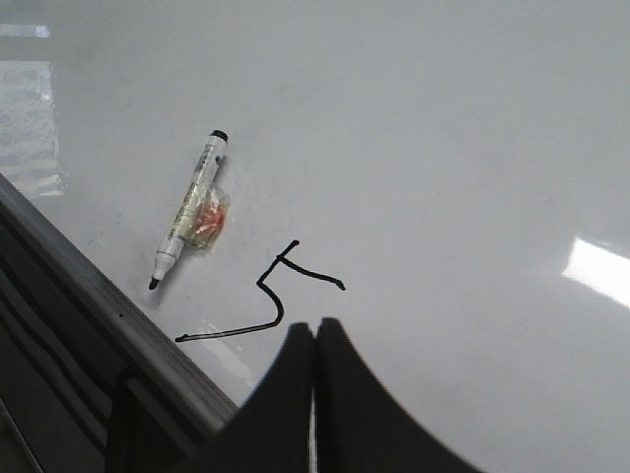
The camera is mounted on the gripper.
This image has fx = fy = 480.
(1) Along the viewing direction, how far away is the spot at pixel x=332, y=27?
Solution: Approximately 16.8 inches.
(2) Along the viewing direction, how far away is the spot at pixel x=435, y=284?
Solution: Approximately 11.4 inches.
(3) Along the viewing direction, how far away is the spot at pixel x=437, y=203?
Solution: Approximately 12.4 inches.
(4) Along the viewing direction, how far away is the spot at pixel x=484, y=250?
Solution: Approximately 11.5 inches.
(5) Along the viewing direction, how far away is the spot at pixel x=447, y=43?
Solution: Approximately 14.6 inches.
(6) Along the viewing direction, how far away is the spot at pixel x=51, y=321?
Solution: Approximately 19.9 inches.
